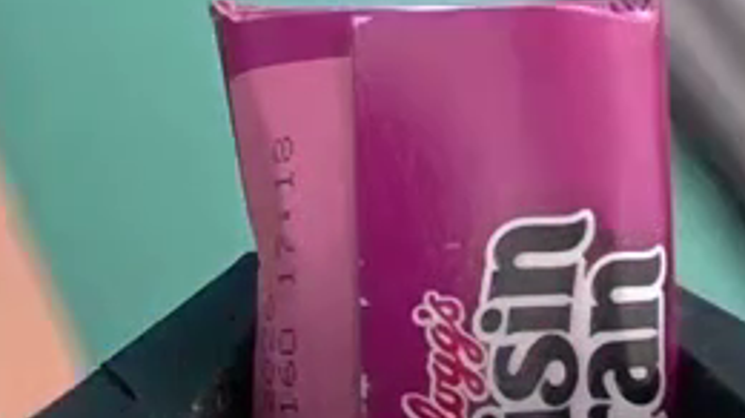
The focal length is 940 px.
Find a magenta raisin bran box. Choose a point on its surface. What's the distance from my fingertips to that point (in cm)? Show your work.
Where the fingertips would meet: pixel (464, 312), depth ≈ 10.9 cm
Magenta raisin bran box: pixel (451, 133), depth ≈ 7.7 cm
Ahead = object depth − fingertip depth = 7.7 − 10.9 = -3.2 cm
Right of the fingertips ≈ -0.4 cm
Down from the fingertips ≈ -2.0 cm
Distance = √(ahead² + right² + down²) = √((-3.2)² + (-0.4)² + (-2.0)²) = 3.8 cm
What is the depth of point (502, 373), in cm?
7.5
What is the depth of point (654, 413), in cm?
7.6
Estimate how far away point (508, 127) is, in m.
0.077
